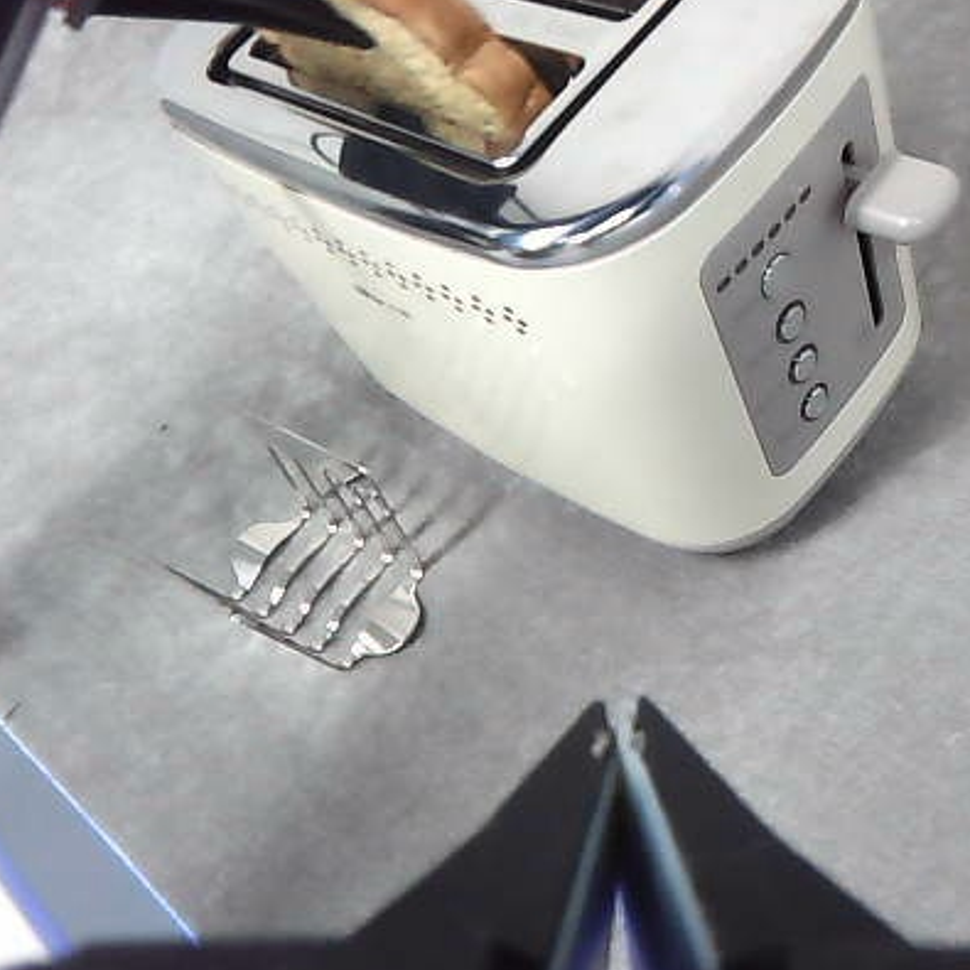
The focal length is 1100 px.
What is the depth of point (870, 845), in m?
0.355
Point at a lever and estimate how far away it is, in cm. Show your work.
Position in the image: (902, 192)
Opposite edges: (860, 186), (950, 213)
Size in the image = √((950 − 860)² + (213 − 186)²) = 94 px
Physical size ≈ 2.7 cm
Distance = focal length × physical size ÷ size in the image = 1100 × 2.7 ÷ 94 = 31.6 cm
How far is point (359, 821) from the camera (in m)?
0.416
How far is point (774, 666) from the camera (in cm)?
39.6
